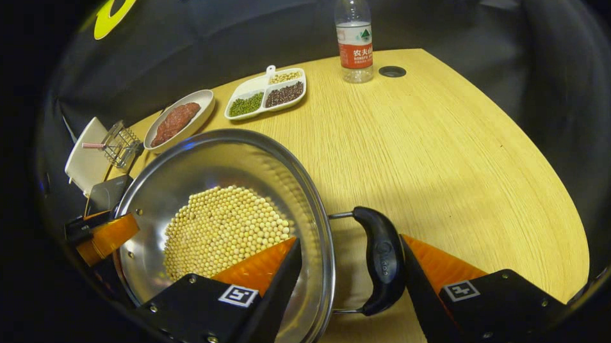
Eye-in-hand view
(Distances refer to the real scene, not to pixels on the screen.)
The distance separating the spot at pixel (x=455, y=244) and the spot at pixel (x=272, y=113) is roughly 334 mm.
Looking through the camera, the spot at pixel (x=407, y=77) is about 311 mm away.
Measured point to point, the spot at pixel (x=342, y=55) and the spot at pixel (x=289, y=118) are 158 mm apart.
From where the picture was taken, the spot at pixel (x=342, y=55) is about 301 mm away.
Between the spot at pixel (x=448, y=91) and the spot at pixel (x=407, y=77), the distance is 86 mm.
